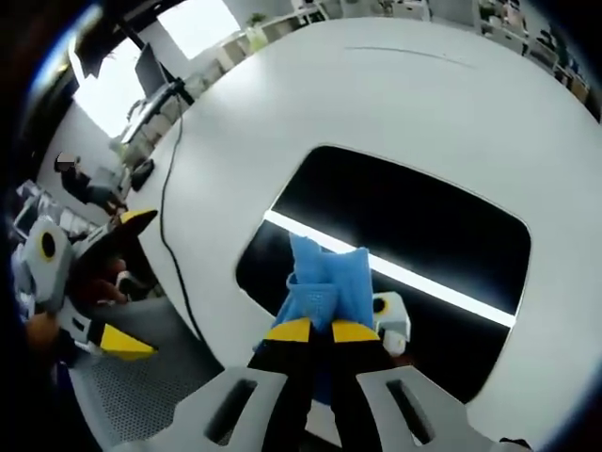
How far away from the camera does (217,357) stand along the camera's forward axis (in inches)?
5.85

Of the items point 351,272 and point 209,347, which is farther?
point 209,347

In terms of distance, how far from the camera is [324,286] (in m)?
0.104

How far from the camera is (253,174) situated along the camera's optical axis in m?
0.217

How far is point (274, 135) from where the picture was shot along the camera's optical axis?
0.771ft

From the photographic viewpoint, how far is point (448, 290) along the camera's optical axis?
0.364 feet

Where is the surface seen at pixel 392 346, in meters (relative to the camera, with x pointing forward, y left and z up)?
(0.104, -0.052, -0.074)

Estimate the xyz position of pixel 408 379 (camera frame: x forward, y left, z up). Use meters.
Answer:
(0.050, -0.035, -0.054)

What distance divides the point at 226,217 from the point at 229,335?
0.411 ft

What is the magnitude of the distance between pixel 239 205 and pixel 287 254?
0.087m

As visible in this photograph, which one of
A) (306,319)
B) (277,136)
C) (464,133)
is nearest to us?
(306,319)

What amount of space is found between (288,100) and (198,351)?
36.1 cm

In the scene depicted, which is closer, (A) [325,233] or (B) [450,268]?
(B) [450,268]

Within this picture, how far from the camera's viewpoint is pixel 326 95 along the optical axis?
239 millimetres

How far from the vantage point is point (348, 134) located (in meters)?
0.196

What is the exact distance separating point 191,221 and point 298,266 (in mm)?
191

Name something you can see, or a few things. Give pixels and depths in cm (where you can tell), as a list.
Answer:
- blue cleaning cloth (324, 285): 10.4 cm
- dark rectangular mirror (404, 245)

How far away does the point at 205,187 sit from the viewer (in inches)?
9.54
